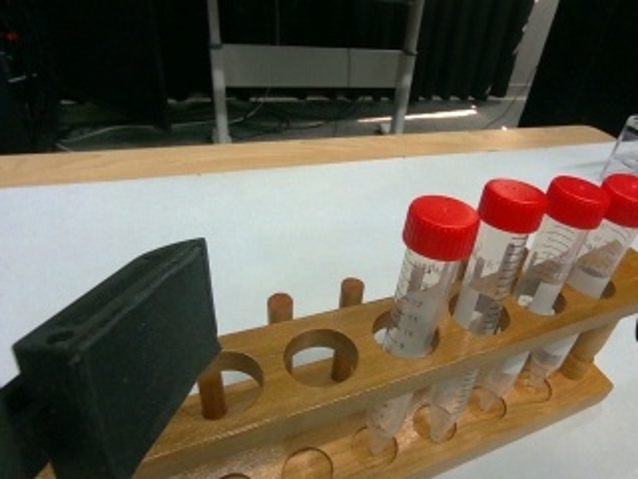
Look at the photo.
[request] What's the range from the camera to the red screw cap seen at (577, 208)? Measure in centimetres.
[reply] About 14.5 centimetres
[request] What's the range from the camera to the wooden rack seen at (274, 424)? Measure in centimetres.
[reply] About 11.6 centimetres
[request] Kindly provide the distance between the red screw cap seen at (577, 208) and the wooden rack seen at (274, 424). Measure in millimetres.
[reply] About 115 millimetres
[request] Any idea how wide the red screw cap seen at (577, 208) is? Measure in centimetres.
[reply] About 1.9 centimetres
